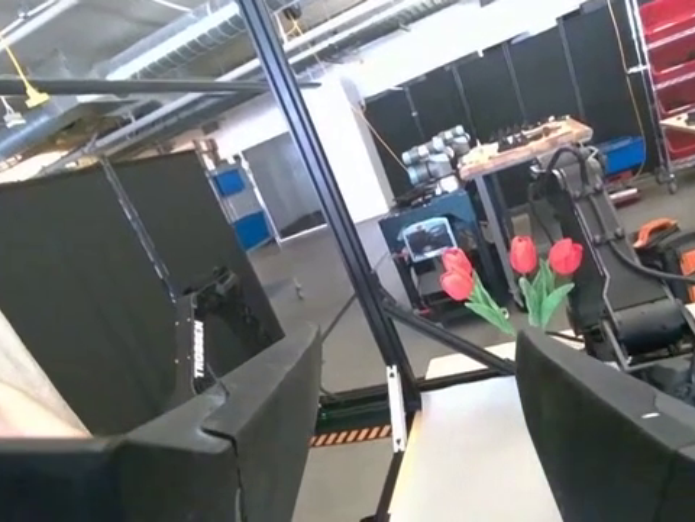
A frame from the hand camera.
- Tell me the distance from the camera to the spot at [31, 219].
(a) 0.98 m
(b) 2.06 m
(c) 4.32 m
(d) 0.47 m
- (b) 2.06 m
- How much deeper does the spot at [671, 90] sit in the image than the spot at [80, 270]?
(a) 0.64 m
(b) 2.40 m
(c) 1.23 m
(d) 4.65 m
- (c) 1.23 m
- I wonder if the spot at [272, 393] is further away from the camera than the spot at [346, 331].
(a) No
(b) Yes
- (a) No
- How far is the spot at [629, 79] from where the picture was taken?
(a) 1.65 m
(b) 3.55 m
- (b) 3.55 m
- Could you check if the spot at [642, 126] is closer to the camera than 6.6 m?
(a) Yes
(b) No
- (a) Yes
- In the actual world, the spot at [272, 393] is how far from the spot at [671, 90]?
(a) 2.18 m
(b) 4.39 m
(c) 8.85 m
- (b) 4.39 m
